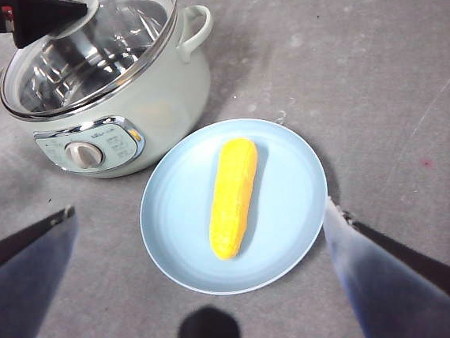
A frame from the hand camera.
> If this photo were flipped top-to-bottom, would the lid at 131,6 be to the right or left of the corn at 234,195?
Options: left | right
left
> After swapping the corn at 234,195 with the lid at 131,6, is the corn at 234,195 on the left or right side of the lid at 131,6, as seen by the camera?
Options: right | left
left
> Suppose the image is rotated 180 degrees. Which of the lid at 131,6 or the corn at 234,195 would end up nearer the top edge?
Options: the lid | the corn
the corn
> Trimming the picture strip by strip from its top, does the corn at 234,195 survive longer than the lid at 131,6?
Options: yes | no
yes
